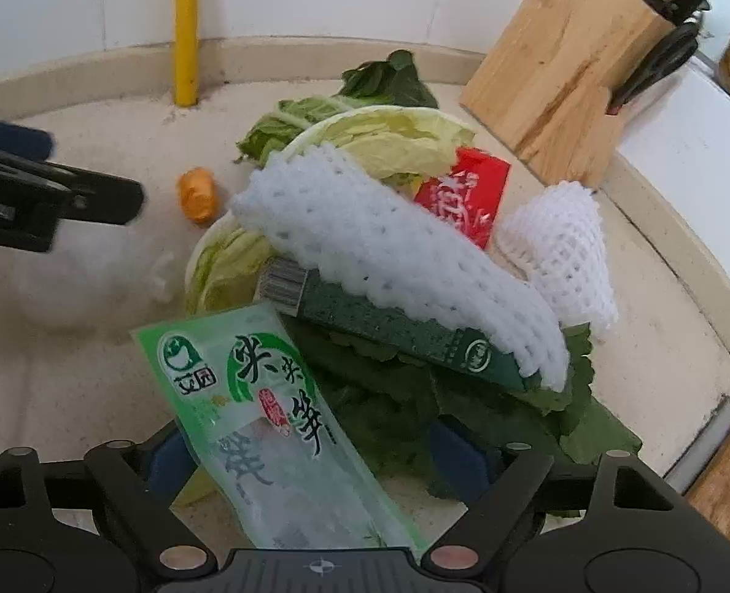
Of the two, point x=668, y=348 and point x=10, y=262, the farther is point x=668, y=348.
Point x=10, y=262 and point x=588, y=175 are 45.3 cm apart.
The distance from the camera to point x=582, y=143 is 34.5 cm.
